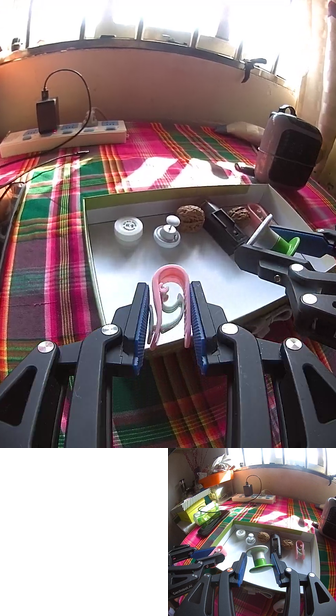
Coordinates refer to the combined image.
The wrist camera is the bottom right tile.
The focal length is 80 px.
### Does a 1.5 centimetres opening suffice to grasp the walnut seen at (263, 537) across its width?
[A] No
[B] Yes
A

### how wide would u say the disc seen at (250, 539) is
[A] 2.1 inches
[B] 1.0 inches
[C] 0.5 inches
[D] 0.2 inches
B

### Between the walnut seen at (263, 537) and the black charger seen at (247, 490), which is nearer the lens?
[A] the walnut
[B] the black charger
A

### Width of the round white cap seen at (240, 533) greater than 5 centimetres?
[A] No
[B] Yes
A

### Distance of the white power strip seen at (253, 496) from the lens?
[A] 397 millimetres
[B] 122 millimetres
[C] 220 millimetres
A

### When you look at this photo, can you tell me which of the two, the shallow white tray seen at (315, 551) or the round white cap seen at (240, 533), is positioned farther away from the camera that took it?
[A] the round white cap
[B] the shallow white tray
A

